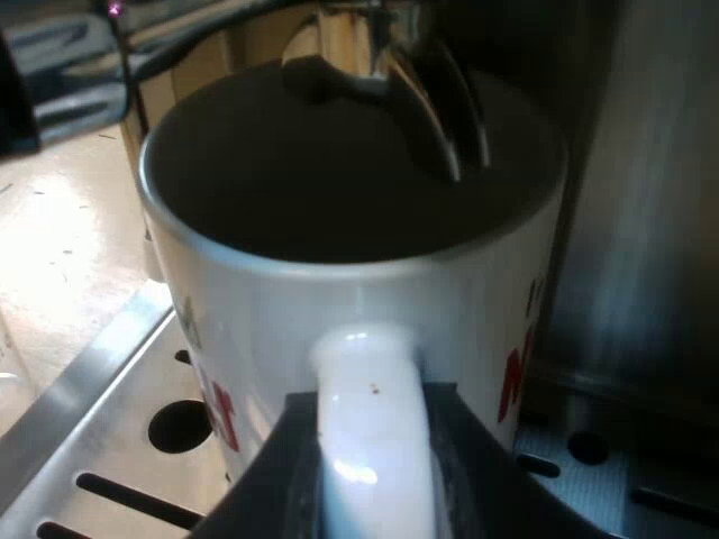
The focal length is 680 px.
what depth is the surface at column 124, row 116 at
Report lengths in mm.
85 millimeters
Kindly provide the distance between the surface at column 578, row 307 and the surface at column 248, row 124. Report lengths in mm.
98 millimeters
From where this photo was taken, how far away is the surface at column 578, row 307? Report lengths in mm.
185 millimeters
depth of the surface at column 248, row 124
Report lengths in mm.
154 millimeters
Depth check: which is nearer the camera, the surface at column 380, row 341 or the surface at column 561, row 399?
The surface at column 380, row 341
how far away is the surface at column 654, row 419 from the camera in this shot
Report lengths in mm.
198 millimeters
